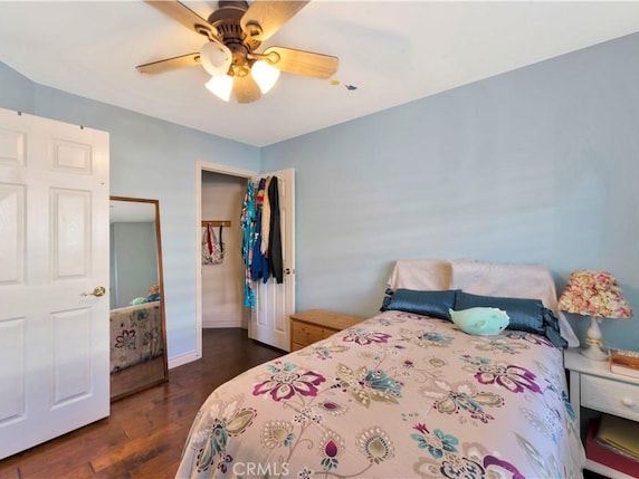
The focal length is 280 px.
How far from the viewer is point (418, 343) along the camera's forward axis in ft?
5.05

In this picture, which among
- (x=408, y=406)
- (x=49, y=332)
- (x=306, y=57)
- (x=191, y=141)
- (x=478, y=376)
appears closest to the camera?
(x=408, y=406)

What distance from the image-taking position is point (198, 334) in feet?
10.1

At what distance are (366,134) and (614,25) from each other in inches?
66.2

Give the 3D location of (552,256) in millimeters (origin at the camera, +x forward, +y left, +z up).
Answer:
(1965, -1560, -112)

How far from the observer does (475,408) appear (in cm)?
97

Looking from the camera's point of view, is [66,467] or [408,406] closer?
[408,406]

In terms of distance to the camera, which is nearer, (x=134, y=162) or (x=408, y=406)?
(x=408, y=406)

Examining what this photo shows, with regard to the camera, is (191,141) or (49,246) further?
(191,141)

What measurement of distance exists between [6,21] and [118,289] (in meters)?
1.87

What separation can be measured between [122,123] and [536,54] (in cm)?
329

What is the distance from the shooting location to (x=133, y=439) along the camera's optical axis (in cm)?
185

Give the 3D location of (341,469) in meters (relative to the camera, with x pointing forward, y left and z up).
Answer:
(0.74, -0.06, -0.60)

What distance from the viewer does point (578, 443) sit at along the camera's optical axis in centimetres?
131

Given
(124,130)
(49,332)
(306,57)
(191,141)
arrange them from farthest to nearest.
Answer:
1. (191,141)
2. (124,130)
3. (49,332)
4. (306,57)

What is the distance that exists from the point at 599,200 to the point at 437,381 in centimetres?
164

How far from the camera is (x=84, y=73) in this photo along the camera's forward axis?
1.98 metres

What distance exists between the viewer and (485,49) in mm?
1855

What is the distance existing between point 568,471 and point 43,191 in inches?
117

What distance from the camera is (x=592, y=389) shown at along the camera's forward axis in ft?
5.16

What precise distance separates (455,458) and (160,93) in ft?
9.41

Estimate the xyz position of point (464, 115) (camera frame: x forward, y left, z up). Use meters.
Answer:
(2.30, -1.14, 0.98)

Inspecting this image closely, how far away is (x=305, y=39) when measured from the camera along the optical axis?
168 centimetres
